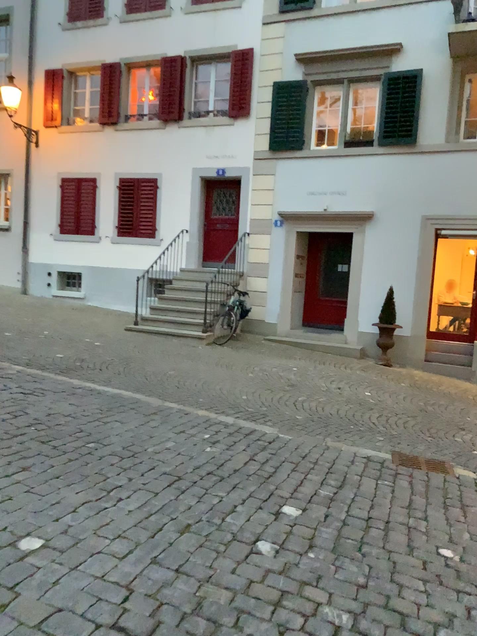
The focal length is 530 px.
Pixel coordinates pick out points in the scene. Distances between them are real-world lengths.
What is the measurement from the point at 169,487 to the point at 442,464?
2.65 m

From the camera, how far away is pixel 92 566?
238cm

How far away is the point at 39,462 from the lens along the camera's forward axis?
3.53 meters

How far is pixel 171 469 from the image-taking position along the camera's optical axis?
3.79 meters

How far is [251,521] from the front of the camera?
310 cm

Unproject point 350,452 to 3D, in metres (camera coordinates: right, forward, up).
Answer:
(1.05, 4.90, -1.31)

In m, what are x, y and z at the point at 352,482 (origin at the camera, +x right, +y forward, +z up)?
(0.89, 4.09, -1.33)

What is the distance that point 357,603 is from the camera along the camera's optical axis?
2.40 meters

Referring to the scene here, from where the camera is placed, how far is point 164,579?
236cm

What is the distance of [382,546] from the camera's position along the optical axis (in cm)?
301

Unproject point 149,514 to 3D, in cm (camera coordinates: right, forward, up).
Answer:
(-50, 300, -116)

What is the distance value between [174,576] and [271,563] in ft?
1.69

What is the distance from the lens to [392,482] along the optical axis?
4219 mm

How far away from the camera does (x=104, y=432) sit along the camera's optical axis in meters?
4.39
